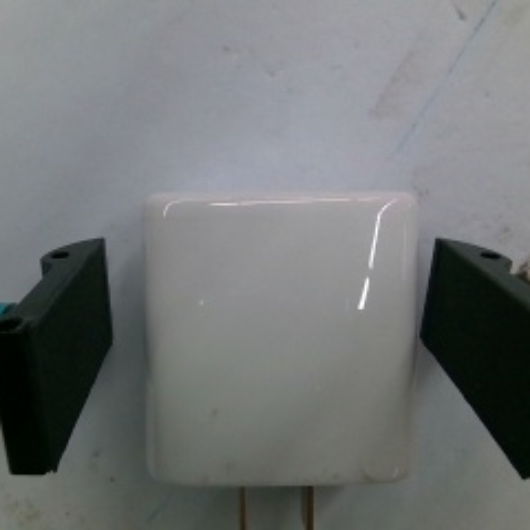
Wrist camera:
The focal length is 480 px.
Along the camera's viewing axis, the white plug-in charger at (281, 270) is 3.1 in out.
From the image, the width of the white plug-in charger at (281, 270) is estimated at 1.7 in.
